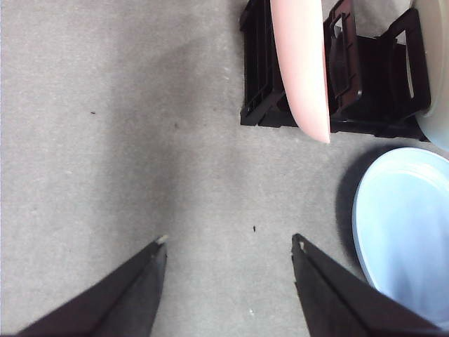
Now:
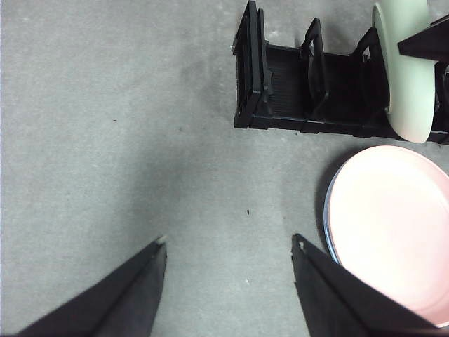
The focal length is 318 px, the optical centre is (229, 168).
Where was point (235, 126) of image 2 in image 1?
[241, 123]
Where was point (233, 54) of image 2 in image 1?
[241, 30]
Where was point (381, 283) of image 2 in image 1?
hidden
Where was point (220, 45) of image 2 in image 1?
[226, 17]
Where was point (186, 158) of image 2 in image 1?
[182, 162]
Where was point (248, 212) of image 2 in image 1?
[254, 229]
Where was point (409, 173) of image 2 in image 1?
[433, 182]
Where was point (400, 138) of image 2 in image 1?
[426, 140]
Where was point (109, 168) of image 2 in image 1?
[87, 175]
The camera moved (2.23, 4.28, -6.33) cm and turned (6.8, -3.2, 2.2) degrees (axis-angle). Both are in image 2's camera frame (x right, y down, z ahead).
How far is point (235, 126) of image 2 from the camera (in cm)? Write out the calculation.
In image 1: (241, 123)
Lens distortion: small
Corrected for the turn = (241, 123) rotated by (-6.8, 3.2, -2.2) degrees = (258, 160)
Disparity in y = 160 − 126 = 34 px
Pixels from centre = 160 − 168 = -8 px
Depth = (focal length × move down − pixels from centre × move ahead) / disparity = (318 × 4.28 − (-8) × (-6.33)) / 34 = (1361.04 − 50.64) / 34 = 1310.4 / 34 = 38.5 cm
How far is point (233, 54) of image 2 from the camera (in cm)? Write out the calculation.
In image 1: (241, 30)
Lens distortion: small
Corrected for the turn = (241, 30) rotated by (-6.8, 3.2, -2.2) degrees = (254, 72)
Disparity in x = 254 − 233 = 21 px
Pixels from centre = 254 − 229 = 25 px
Depth = (focal length × move right − pixels from centre × move ahead) / disparity = (318 × 2.23 − 25 × (-6.33)) / 21 = (709.14 − (-158.25)) / 21 = 867.39 / 21 = 41.3 cm
